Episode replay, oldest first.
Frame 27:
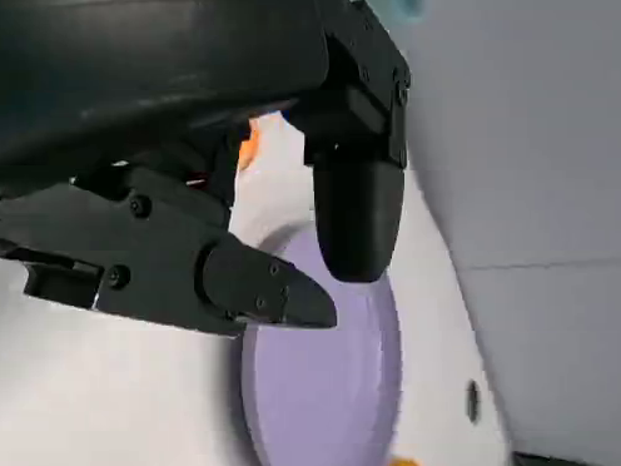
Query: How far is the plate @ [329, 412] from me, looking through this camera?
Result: approximately 35.0 centimeters
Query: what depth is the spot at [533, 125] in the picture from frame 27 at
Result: approximately 49.9 centimeters
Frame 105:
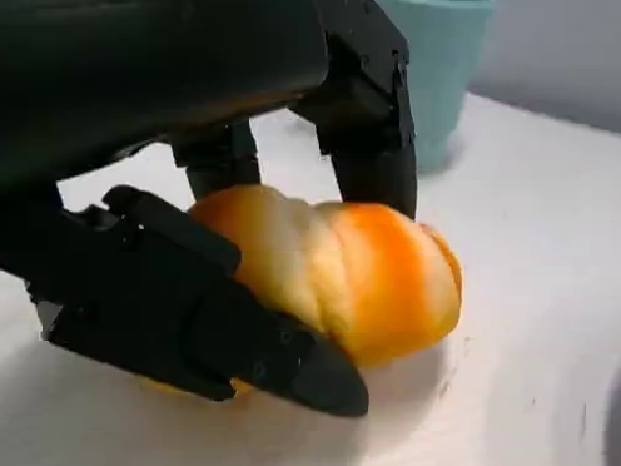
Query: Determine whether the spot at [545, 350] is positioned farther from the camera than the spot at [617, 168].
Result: no
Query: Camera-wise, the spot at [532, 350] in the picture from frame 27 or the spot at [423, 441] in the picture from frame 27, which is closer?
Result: the spot at [423, 441] in the picture from frame 27
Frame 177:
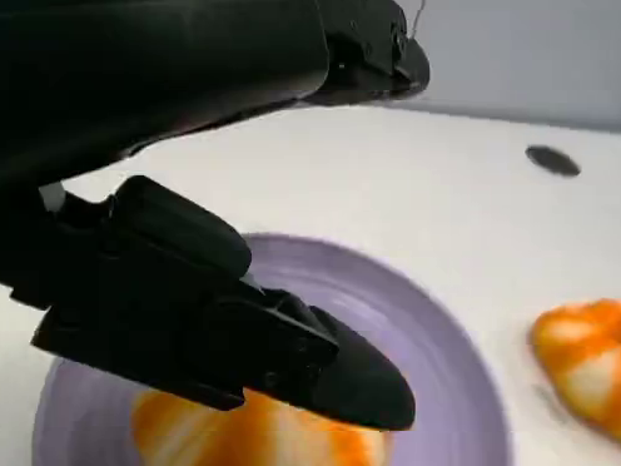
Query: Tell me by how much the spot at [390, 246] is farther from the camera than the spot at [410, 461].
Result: approximately 10.8 centimeters
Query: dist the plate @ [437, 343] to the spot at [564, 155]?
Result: approximately 31.1 centimeters
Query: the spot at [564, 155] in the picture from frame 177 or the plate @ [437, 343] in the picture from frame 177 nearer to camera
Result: the plate @ [437, 343] in the picture from frame 177
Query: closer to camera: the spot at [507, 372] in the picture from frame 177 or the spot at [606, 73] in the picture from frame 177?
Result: the spot at [507, 372] in the picture from frame 177
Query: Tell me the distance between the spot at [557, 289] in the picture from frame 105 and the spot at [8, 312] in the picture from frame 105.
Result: approximately 21.9 centimeters
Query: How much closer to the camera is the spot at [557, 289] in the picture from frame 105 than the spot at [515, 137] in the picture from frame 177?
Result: 27.1 centimeters
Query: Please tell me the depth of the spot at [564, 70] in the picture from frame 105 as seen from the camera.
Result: approximately 38.8 centimeters
